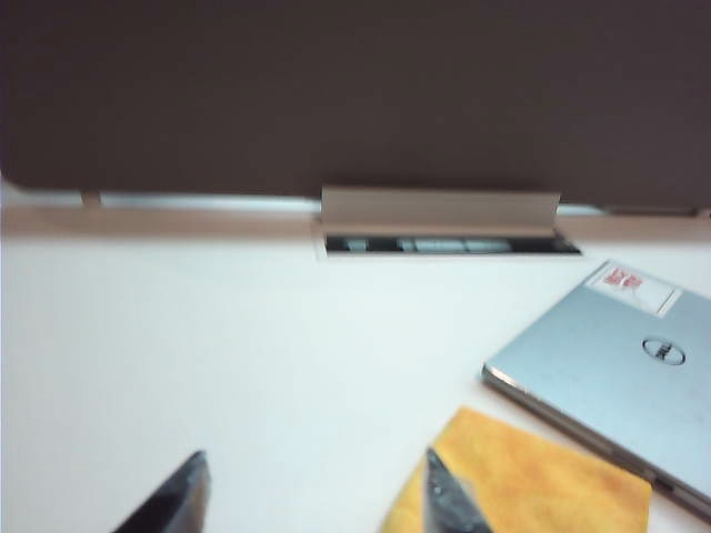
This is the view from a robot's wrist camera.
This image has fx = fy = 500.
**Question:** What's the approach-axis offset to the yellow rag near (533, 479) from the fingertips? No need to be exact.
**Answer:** 18 cm

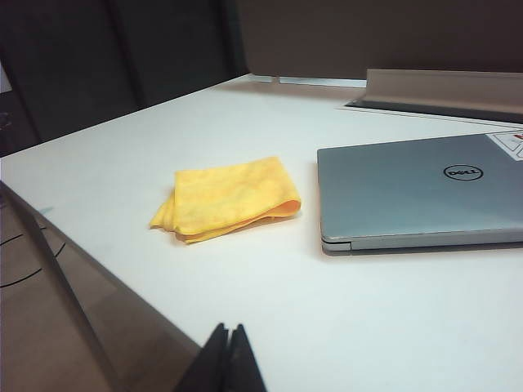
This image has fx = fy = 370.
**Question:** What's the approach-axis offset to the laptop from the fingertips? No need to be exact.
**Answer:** 28 cm

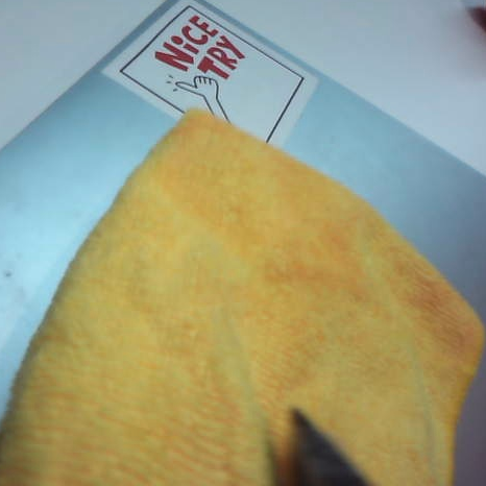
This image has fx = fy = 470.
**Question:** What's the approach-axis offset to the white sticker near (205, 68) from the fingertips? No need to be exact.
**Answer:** 19 cm

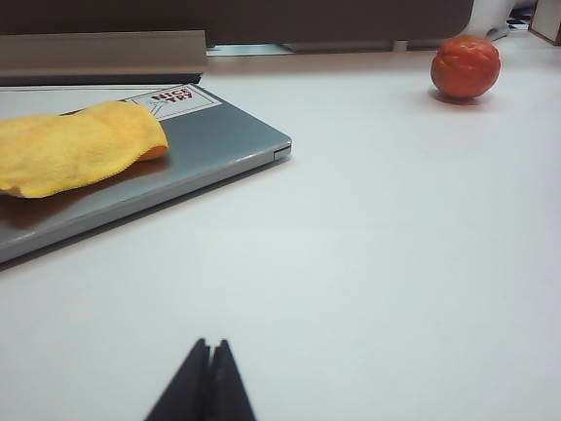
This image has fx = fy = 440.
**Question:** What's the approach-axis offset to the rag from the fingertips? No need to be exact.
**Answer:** 27 cm

